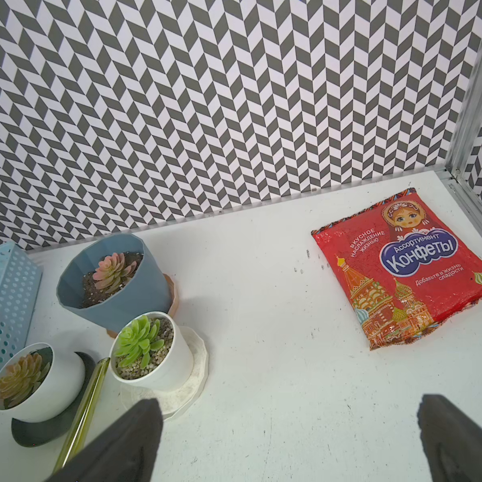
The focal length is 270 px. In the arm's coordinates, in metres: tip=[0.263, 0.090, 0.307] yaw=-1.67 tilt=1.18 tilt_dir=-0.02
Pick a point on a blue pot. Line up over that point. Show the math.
Blue pot: at (145, 295)
Spot straight below the gripper: (324, 474)
Gap right in the picture ≈ -0.254 m
Gap up in the picture ≈ 0.206 m
Picture right, in the arm's axes = (cos(yaw), sin(yaw)) = (cos(-1.67), sin(-1.67)) = (-0.099, -0.995)
Picture up, in the arm's axes = (-sin(yaw), cos(yaw)) = (0.995, -0.099)
Move = gap right × picture right + gap up × picture up = -0.254 × (-0.099, -0.995) + 0.206 × (0.995, -0.099) = (0.230, 0.232) m
Goal = tip + move = (0.263, 0.090) + (0.230, 0.232) = (0.493, 0.322) m
Distance to move = √(0.230² + 0.232²) = 0.327 m
Lined up before the move (within 0.02 m)? 0.327 ≥ 0.02, so no
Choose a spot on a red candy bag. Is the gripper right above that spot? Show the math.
Red candy bag: at (410, 275)
Spot straight below the gripper: (324, 474)
Gap right in the picture ≈ 0.157 m
Gap up in the picture ≈ 0.222 m
Picture right, in the arm's axes = (cos(yaw), sin(yaw)) = (cos(-1.67), sin(-1.67)) = (-0.099, -0.995)
Picture up, in the arm's axes = (-sin(yaw), cos(yaw)) = (0.995, -0.099)
Move = gap right × picture right + gap up × picture up = 0.157 × (-0.099, -0.995) + 0.222 × (0.995, -0.099) = (0.205, -0.178) m
Goal = tip + move = (0.263, 0.090) + (0.205, -0.178) = (0.468, -0.088) m
Distance to move = √(0.205² + (-0.178)²) = 0.271 m
Lined up (within 0.02 m)? 0.271 ≥ 0.02, so no
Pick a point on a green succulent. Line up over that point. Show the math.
Green succulent: at (137, 340)
Spot straight below the gripper: (324, 474)
Gap right in the picture ≈ -0.223 m
Gap up in the picture ≈ 0.123 m
Picture right, in the arm's axes = (cos(yaw), sin(yaw)) = (cos(-1.67), sin(-1.67)) = (-0.099, -0.995)
Picture up, in the arm's axes = (-sin(yaw), cos(yaw)) = (0.995, -0.099)
Move = gap right × picture right + gap up × picture up = -0.223 × (-0.099, -0.995) + 0.123 × (0.995, -0.099) = (0.144, 0.210) m
Goal = tip + move = (0.263, 0.090) + (0.144, 0.210) = (0.407, 0.300) m
Distance to move = √(0.144² + 0.210²) = 0.255 m
Lined up before the move (within 0.02 m)? 0.255 ≥ 0.02, so no
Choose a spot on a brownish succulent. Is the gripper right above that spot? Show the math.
Brownish succulent: at (113, 275)
Spot straight below the gripper: (324, 474)
Gap right in the picture ≈ -0.298 m
Gap up in the picture ≈ 0.226 m
Picture right, in the arm's axes = (cos(yaw), sin(yaw)) = (cos(-1.67), sin(-1.67)) = (-0.099, -0.995)
Picture up, in the arm's axes = (-sin(yaw), cos(yaw)) = (0.995, -0.099)
Move = gap right × picture right + gap up × picture up = -0.298 × (-0.099, -0.995) + 0.226 × (0.995, -0.099) = (0.254, 0.274) m
Goal = tip + move = (0.263, 0.090) + (0.254, 0.274) = (0.517, 0.364) m
Distance to move = √(0.254² + 0.274²) = 0.374 m
Lined up (within 0.02 m)? 0.374 ≥ 0.02, so no
